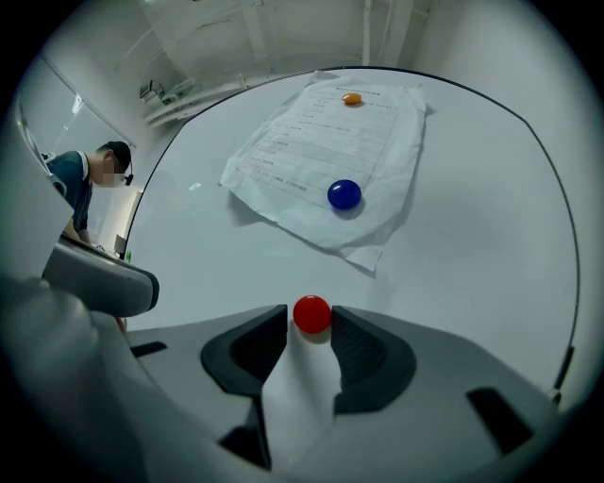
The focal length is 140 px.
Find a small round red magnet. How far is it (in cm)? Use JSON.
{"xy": [312, 314], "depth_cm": 11.2}
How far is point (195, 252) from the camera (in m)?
0.160
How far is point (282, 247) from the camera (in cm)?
12.9
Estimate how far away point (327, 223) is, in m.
0.122
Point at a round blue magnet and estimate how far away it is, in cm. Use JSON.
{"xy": [344, 193], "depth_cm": 11.5}
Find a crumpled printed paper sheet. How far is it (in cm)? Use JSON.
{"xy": [316, 141], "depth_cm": 14.9}
